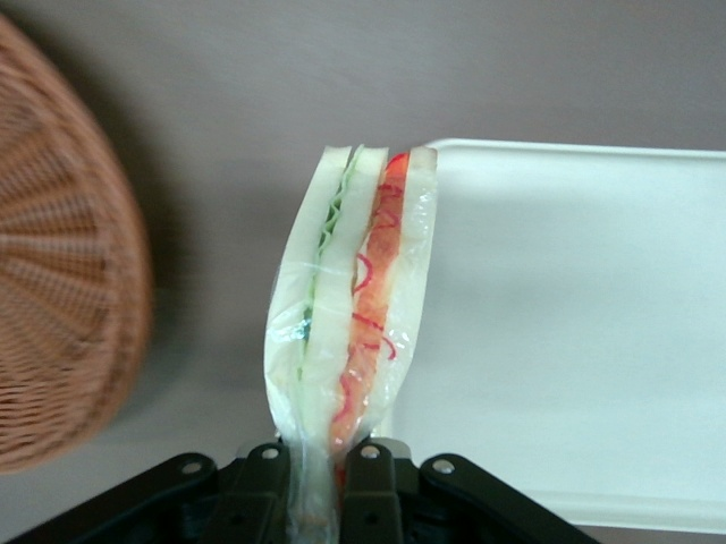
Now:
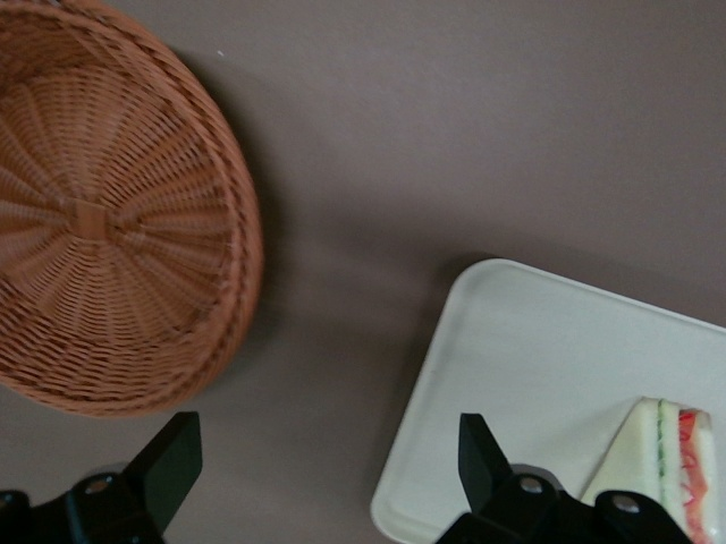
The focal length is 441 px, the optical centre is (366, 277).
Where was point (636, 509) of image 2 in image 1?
on the gripper
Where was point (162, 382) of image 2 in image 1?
[77, 406]
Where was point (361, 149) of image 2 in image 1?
[229, 46]
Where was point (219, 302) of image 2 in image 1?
[118, 290]
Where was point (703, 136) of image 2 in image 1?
out of view
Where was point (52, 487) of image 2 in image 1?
out of view
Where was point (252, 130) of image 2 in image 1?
[86, 61]
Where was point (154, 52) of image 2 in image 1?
out of view
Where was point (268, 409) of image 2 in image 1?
[226, 404]
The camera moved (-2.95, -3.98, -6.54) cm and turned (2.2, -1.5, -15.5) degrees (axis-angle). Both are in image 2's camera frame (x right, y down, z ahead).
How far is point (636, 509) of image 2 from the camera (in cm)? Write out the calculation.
Same point in image 1: it moves with the camera, so can't triangulate
Depth ~ 9.2 cm
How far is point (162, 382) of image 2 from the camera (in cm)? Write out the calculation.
Same point in image 1: (77, 406)
Lens distortion: small
With the camera's turn undone = (77, 406) rotated by (-2.2, 1.5, 15.5) degrees = (65, 342)
Parallax in x = 65 - 162 = -97 px
Pixels from centre = 65 - 366 = -301 px
Depth = (focal length * move right - pixels from centre * move ahead) / parallax = (441 * (-2.95) - (-301) * (-6.54)) / (-97) = (-1300.95 - 1968.54) / (-97) = -3269.49 / (-97) = 33.7 cm
